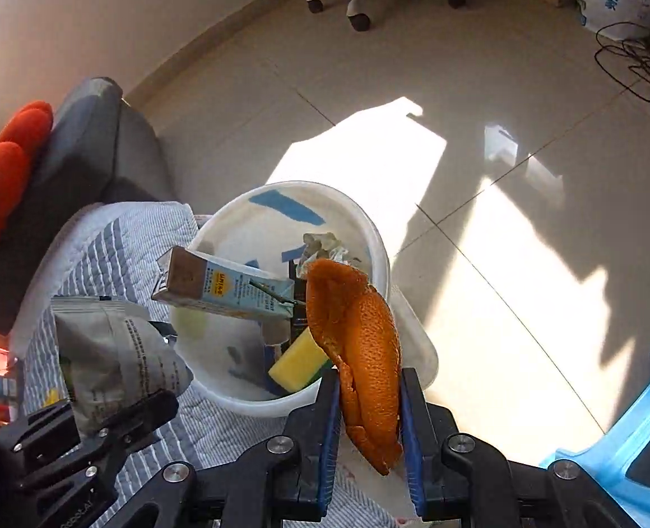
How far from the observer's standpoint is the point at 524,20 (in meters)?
0.709

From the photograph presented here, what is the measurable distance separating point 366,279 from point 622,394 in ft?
1.638

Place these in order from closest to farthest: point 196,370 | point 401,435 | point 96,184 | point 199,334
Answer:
1. point 401,435
2. point 196,370
3. point 199,334
4. point 96,184

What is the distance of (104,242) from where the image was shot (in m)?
0.444

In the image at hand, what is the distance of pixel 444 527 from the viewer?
0.370m

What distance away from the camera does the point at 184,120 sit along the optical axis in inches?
40.43

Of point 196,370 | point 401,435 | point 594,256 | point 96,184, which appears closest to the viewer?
point 401,435

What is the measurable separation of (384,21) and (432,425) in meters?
1.164

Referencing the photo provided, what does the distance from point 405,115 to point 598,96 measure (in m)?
0.466

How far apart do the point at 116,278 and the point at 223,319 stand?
195mm

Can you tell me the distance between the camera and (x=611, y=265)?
0.416 meters

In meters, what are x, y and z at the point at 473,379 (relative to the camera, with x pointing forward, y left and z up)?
(0.444, -0.211, -0.166)

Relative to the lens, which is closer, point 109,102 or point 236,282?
point 236,282

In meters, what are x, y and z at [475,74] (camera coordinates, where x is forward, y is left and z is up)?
(0.674, -0.336, 0.457)

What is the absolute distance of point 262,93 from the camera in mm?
923

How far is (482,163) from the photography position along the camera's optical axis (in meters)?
0.575

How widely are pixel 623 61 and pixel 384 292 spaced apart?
38.94 inches

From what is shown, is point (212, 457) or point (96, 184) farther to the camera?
point (96, 184)

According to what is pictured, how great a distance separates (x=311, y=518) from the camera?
0.207ft

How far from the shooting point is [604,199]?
457 millimetres

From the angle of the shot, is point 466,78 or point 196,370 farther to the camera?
point 466,78

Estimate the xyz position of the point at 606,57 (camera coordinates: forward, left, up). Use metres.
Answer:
(0.564, -0.711, 0.581)

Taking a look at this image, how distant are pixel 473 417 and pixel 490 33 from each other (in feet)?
3.109
